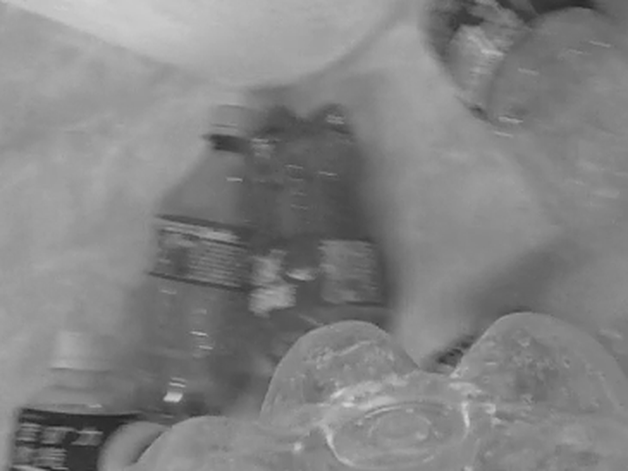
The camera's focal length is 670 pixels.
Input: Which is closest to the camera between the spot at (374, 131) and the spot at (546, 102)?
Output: spot at (546, 102)
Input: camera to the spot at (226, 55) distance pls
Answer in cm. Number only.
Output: 33.1
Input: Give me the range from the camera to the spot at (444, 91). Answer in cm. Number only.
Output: 32.2
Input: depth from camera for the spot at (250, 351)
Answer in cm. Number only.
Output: 34.0
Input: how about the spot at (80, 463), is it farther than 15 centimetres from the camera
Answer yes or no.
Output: Yes
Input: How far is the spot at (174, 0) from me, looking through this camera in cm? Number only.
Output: 28.4
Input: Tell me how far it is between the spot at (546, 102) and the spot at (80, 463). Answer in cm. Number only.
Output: 29.4
